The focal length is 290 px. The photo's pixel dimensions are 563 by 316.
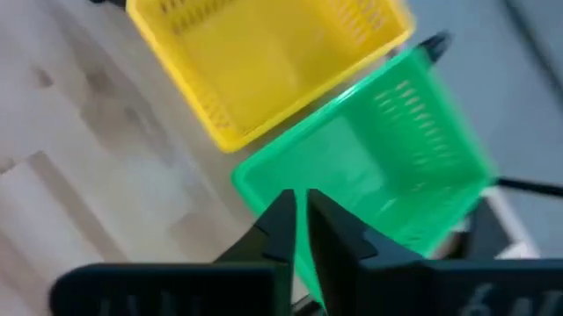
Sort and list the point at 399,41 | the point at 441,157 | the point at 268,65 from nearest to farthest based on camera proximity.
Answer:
the point at 399,41 → the point at 441,157 → the point at 268,65

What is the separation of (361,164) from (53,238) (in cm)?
31.1

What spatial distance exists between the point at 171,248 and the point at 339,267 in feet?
0.853

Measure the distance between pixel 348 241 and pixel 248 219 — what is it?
0.786 feet

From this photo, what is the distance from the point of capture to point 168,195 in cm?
28.8

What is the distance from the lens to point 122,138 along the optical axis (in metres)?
0.280

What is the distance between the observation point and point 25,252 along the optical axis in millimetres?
273

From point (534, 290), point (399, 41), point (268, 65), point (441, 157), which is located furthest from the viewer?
point (268, 65)

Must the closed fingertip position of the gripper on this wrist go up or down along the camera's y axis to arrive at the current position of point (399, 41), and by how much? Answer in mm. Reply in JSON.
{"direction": "up", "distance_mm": 100}

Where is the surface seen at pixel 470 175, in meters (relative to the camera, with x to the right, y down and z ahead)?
(0.146, 0.013, 0.222)

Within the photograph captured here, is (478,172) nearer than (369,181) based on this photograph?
Yes

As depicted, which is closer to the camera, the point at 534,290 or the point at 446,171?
the point at 534,290

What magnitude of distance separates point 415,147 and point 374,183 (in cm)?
5.8

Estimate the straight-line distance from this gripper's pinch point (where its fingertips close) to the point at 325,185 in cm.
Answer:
18.2

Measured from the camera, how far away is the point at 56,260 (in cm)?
27.6

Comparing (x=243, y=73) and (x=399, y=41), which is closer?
(x=399, y=41)

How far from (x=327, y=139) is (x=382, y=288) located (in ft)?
0.798

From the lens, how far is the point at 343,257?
6.9cm

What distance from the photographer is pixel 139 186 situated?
284 millimetres

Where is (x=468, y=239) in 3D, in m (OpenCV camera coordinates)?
(0.203, 0.088, 0.311)

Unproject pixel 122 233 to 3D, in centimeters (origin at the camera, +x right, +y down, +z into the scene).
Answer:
(-15.9, 7.5, 28.3)

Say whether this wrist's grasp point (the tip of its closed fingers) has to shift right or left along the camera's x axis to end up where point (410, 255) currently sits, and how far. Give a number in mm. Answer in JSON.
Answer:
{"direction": "right", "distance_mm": 17}

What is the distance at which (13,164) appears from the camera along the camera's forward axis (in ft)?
0.882

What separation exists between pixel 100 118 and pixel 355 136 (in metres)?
0.253

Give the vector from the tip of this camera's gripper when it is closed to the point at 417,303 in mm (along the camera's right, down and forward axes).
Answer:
(9, 2, -68)

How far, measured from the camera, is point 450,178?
24.4cm

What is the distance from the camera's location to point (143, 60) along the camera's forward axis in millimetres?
281
